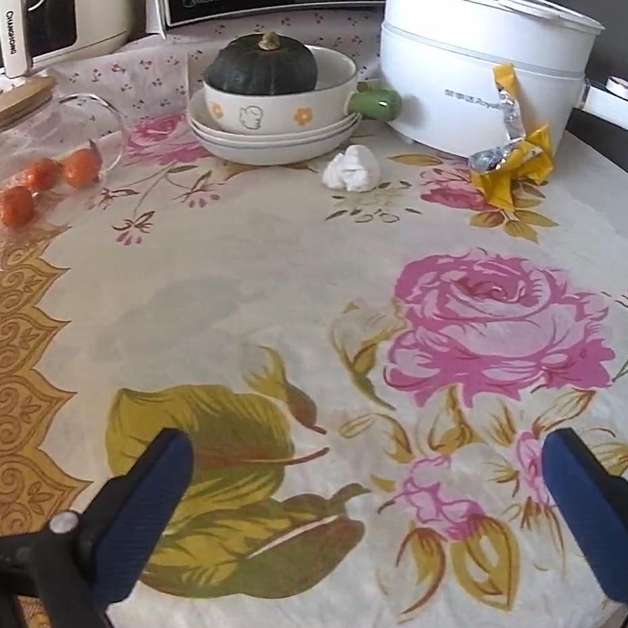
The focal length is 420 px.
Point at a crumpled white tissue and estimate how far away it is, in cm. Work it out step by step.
Position in the image: (351, 167)
Endpoints: (326, 166), (380, 170)
Apparent span = √((380 - 326)² + (170 - 166)²) = 54 px
Physical span ≈ 4.3 cm
Distance = focal length × physical span / apparent span = 420 × 4.3 / 54 = 33.4 cm
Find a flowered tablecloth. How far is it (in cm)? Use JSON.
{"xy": [263, 323], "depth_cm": 24.8}
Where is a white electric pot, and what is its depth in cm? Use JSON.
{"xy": [478, 59], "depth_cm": 29.5}
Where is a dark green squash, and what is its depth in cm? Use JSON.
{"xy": [261, 67], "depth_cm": 29.9}
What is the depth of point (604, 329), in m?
0.262
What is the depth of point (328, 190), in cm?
33.8
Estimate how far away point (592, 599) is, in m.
0.150
